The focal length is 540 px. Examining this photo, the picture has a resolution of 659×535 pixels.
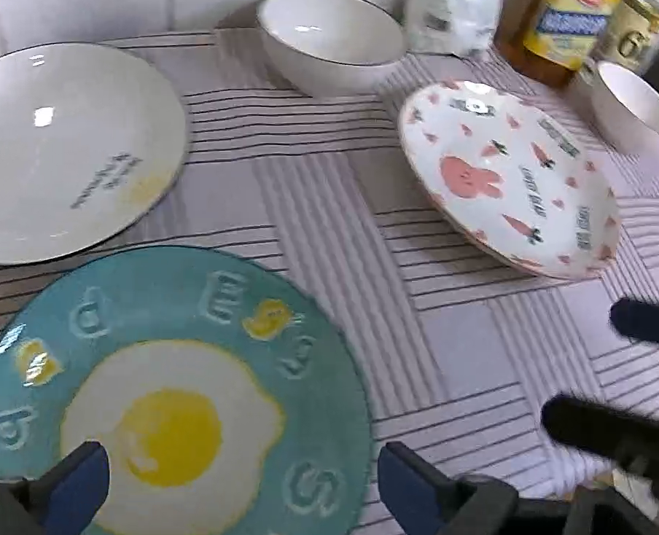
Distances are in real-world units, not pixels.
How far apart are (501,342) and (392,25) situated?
0.273 m

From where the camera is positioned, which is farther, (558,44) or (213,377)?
(558,44)

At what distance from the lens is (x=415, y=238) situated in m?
0.381

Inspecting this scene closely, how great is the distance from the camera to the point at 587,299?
1.301ft

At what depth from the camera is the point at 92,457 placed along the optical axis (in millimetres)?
117

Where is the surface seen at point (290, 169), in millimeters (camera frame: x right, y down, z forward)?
(-27, -71, 389)

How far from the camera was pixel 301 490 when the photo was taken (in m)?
0.261

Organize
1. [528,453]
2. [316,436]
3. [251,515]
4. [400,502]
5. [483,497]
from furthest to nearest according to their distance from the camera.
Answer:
1. [528,453]
2. [316,436]
3. [251,515]
4. [400,502]
5. [483,497]

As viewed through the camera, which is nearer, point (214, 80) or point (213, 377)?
point (213, 377)

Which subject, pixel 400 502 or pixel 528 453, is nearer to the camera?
pixel 400 502

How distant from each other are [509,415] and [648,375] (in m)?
0.149

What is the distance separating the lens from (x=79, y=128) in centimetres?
36.3

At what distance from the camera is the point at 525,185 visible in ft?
1.435

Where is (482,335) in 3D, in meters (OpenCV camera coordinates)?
(0.102, 0.043, 0.352)

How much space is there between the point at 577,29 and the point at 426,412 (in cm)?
44.2

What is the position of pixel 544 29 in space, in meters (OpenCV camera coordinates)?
(0.235, -0.254, 0.510)

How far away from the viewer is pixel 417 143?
1.362ft

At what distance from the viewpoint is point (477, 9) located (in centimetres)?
47.6

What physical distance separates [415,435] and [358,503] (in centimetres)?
7.1

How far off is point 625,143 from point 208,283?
464 mm

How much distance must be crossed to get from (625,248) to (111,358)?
431 millimetres

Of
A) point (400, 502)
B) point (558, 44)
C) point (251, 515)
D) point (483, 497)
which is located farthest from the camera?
point (558, 44)

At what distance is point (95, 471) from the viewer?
0.379ft
